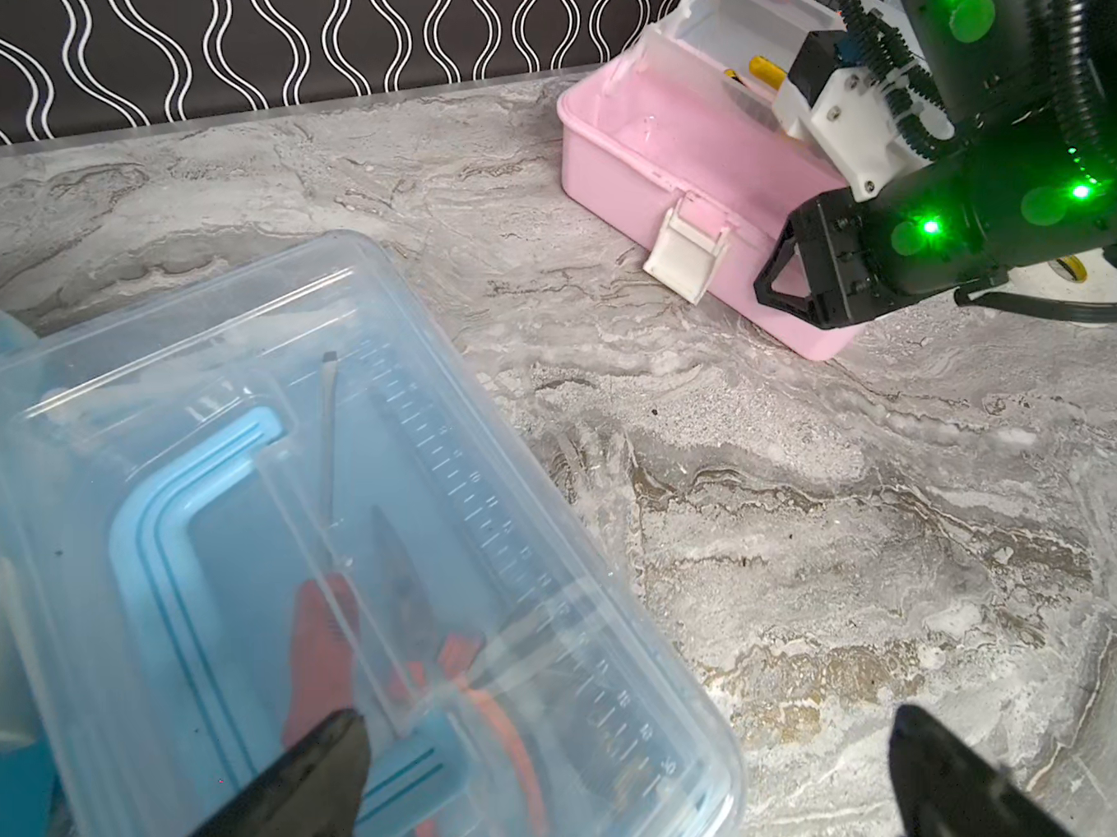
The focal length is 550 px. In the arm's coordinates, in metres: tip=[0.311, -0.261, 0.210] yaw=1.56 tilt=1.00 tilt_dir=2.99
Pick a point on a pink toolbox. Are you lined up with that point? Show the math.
Pink toolbox: at (712, 213)
Going straight down, the gripper lands at: (546, 691)
Offset right in the picture ≈ 0.091 m
Offset up in the picture ≈ 0.266 m
Picture right, in the arm's axes = (cos(yaw), sin(yaw)) = (cos(1.56), sin(1.56)) = (0.011, 1.000)
Picture up, in the arm's axes = (-sin(yaw), cos(yaw)) = (-1.000, 0.011)
Move = offset right * picture right + offset up * picture up = 0.091 * (0.011, 1.000) + 0.266 * (-1.000, 0.011) = (-0.265, 0.094) m
Target = tip + move = (0.311, -0.261) + (-0.265, 0.094) = (0.046, -0.167) m
Length of the move = sqrt((-0.265)^2 + 0.094^2) = 0.281 m
Lined up (within 0.02 m)? 0.281 >= 0.02, so no
